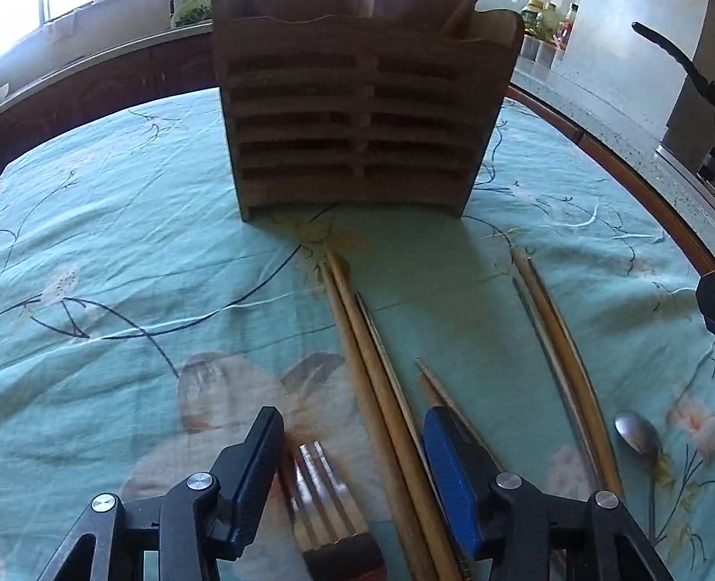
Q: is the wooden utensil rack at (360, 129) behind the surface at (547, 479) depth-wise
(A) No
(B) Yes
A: (B) Yes
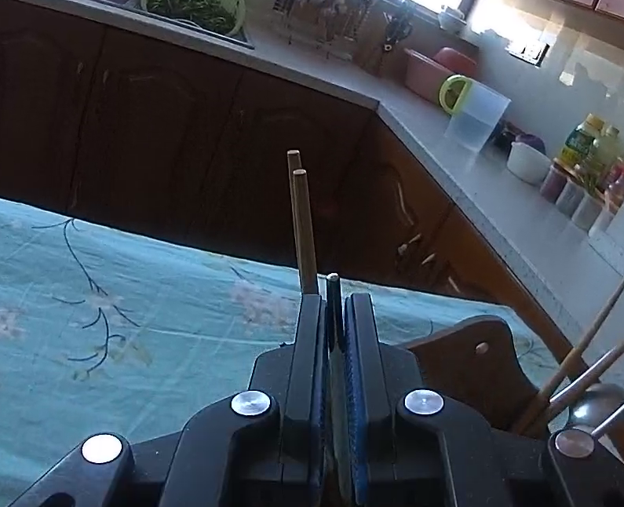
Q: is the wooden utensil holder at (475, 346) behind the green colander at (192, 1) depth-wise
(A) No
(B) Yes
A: (A) No
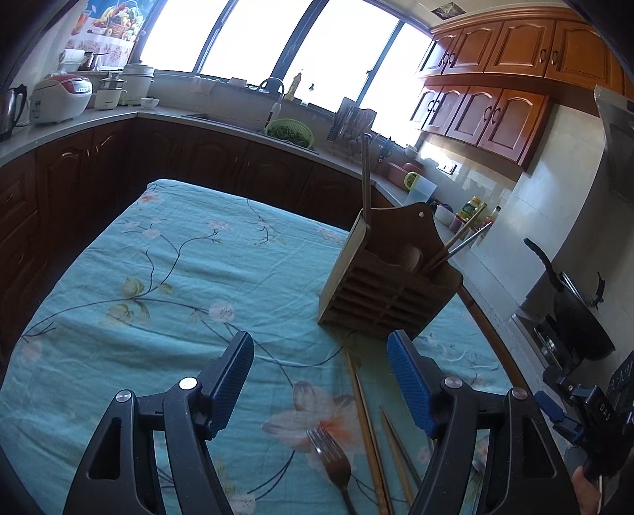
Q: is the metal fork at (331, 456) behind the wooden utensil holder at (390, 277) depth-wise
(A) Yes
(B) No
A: (B) No
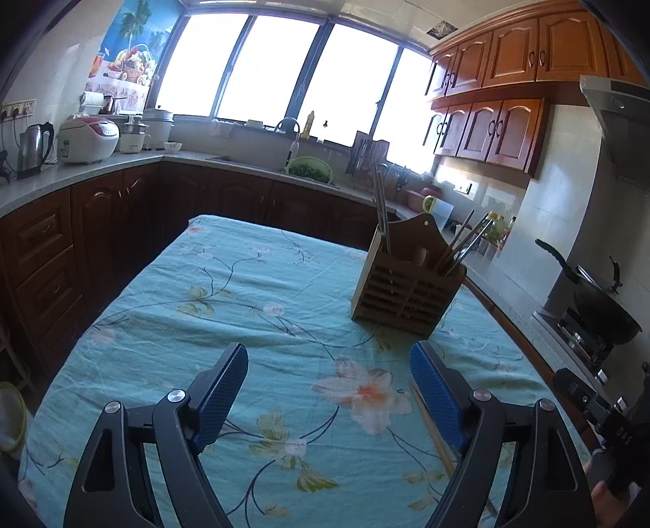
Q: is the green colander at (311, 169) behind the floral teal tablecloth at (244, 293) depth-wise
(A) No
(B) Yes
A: (B) Yes
